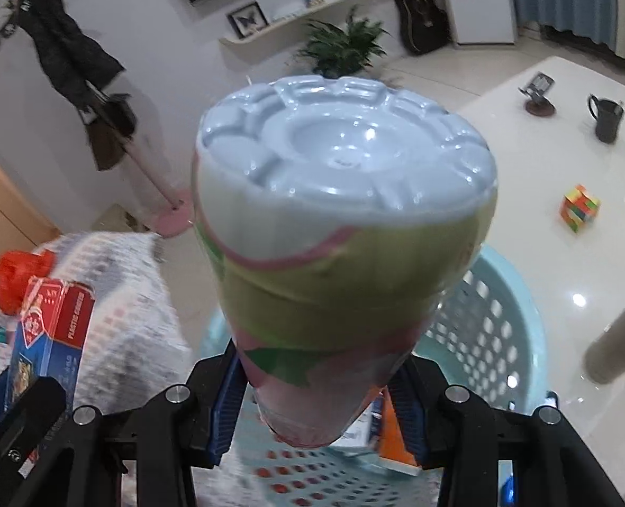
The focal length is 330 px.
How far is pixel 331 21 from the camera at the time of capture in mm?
1598

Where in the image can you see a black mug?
[607,118]

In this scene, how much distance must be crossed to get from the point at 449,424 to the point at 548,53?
2.523 meters

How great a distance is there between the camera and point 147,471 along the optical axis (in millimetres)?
48

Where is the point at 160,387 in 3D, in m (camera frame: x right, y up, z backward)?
(-0.097, -0.084, -0.178)

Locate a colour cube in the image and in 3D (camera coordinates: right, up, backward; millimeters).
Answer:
[580, 208], at (451, 77, -408)

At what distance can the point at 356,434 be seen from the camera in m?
0.335

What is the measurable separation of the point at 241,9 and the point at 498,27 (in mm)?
1683

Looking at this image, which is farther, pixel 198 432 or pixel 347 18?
pixel 347 18

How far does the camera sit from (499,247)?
19.19 inches

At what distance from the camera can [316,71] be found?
163.3 centimetres

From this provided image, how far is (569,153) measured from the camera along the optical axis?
53.4cm

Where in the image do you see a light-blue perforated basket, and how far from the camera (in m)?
[489, 312], 0.240 m

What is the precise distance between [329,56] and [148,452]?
1780mm

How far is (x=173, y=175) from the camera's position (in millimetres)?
1746

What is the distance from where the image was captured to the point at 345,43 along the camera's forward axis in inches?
56.47

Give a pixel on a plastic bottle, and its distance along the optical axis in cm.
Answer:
(341, 228), 4.6 cm

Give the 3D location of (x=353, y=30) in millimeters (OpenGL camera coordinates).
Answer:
(207, 1169, -1407)

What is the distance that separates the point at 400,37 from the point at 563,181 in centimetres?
191.3

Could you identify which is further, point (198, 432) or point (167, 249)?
point (167, 249)

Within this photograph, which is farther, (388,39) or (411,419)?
(388,39)
